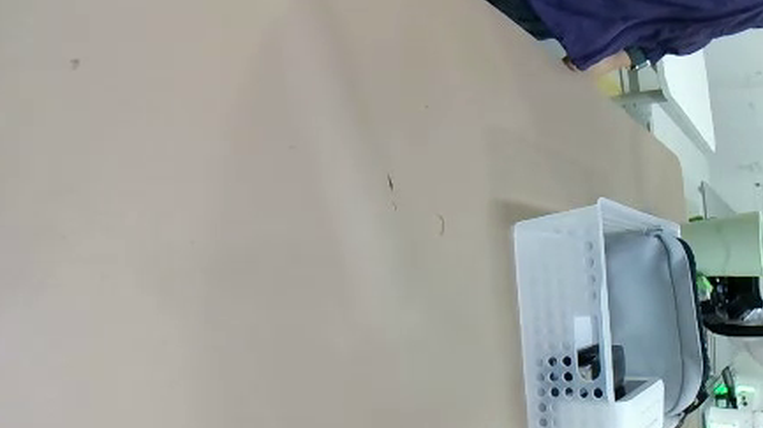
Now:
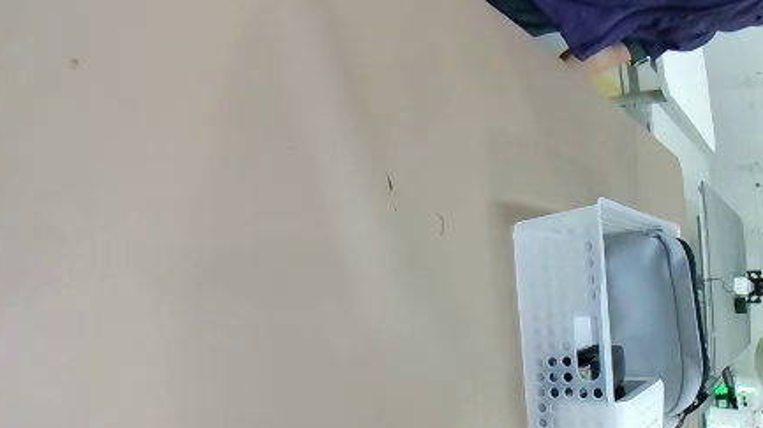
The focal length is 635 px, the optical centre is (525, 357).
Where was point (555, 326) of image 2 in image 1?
[556, 326]
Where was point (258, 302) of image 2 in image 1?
[258, 302]
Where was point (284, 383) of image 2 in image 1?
[285, 383]
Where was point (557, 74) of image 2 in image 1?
[558, 76]
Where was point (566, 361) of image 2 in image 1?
[566, 361]
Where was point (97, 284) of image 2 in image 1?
[98, 284]
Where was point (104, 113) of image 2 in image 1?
[105, 113]
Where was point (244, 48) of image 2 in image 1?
[244, 48]
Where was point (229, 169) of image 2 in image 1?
[230, 170]
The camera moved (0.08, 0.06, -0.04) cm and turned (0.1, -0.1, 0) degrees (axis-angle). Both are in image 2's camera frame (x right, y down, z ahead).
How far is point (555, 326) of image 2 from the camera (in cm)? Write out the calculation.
Match in image 1: (556, 326)
Lens distortion: small
Without the rotation = (556, 326) rotated by (-0.1, 0.1, 0) degrees = (557, 327)
Shift in x = 557 − 555 = 2 px, too small to triangulate
Depth ≈ 48.1 cm
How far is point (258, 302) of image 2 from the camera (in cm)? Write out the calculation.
Match in image 1: (258, 302)
Lens distortion: too large to triangulate
Depth ≈ 26.3 cm
